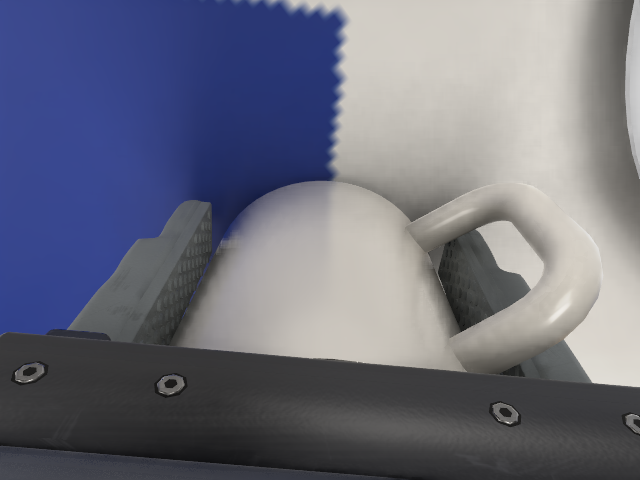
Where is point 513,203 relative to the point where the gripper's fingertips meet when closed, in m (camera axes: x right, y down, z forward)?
(0.047, -0.009, -0.043)

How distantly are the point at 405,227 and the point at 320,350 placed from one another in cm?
7.8

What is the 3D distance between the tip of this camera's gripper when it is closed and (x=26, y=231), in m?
0.116

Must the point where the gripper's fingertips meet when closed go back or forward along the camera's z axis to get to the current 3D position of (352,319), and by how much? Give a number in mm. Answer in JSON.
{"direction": "back", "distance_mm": 74}

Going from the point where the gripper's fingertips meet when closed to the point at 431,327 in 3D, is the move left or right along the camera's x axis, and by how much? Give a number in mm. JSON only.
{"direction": "right", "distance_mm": 21}

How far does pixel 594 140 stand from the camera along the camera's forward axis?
0.156 m

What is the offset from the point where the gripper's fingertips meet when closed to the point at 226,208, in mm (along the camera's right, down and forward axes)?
(-37, -11, 7)

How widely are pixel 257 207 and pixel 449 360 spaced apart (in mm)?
85

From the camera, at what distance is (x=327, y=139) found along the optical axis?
0.158 meters

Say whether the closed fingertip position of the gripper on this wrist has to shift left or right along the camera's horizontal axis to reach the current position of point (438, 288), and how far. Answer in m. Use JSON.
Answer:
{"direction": "right", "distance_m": 0.030}

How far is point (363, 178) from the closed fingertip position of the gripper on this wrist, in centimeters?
2.5

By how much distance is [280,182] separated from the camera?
0.543 feet

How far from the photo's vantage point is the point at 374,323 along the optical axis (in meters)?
0.090

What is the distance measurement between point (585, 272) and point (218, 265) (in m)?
0.089

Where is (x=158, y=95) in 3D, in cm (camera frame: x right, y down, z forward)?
(-5.3, -4.7, 15.2)

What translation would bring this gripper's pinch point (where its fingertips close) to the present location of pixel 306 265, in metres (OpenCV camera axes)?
(-0.006, 0.006, -0.056)

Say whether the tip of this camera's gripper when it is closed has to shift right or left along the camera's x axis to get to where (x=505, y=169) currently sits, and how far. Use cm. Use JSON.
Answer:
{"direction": "right", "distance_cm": 6.1}

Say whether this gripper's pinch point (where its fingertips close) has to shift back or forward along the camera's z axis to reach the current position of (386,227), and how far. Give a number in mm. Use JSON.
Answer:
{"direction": "back", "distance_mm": 26}

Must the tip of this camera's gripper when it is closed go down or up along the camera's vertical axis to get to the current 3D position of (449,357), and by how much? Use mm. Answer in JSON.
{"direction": "down", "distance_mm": 24}

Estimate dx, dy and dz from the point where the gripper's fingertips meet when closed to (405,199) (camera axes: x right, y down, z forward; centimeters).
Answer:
(2.8, -1.4, 0.4)
